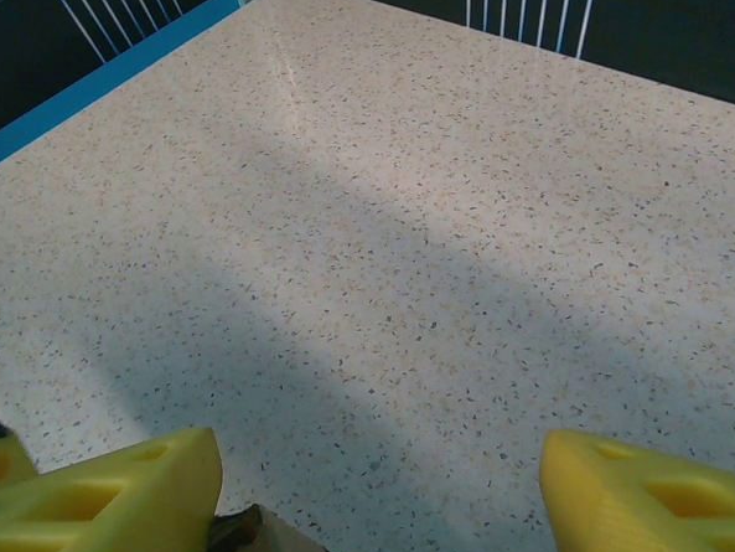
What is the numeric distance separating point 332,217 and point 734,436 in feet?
0.838

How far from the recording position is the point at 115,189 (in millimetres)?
400

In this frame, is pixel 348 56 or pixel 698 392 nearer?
pixel 698 392

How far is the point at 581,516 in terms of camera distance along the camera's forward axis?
0.076 meters

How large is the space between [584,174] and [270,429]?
0.842 ft

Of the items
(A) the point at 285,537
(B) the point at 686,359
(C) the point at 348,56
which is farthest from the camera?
(C) the point at 348,56

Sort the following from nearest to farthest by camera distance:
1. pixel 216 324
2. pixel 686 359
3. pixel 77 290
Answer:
pixel 686 359, pixel 216 324, pixel 77 290

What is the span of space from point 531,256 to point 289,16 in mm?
391

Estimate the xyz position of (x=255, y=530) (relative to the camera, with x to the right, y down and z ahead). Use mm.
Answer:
(-21, 48, 92)

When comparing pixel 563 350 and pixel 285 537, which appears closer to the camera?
pixel 285 537

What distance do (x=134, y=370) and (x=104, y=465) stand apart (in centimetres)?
24.5

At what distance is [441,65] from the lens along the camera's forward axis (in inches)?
16.53

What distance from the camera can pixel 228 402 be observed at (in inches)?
10.79

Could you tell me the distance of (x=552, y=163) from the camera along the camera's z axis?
33.4cm

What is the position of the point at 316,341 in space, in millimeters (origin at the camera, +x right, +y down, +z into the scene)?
(-30, 39, 286)

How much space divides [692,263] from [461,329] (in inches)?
5.41

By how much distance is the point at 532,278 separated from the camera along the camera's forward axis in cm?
28.5

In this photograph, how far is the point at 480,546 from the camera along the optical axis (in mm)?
213

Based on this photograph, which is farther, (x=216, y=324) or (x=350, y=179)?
(x=350, y=179)

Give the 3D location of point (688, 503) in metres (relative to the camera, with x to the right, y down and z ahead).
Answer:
(0.047, 0.033, 0.070)

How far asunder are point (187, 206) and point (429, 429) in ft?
0.818

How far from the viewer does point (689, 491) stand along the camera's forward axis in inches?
2.73

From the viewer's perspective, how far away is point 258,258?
1.085 ft
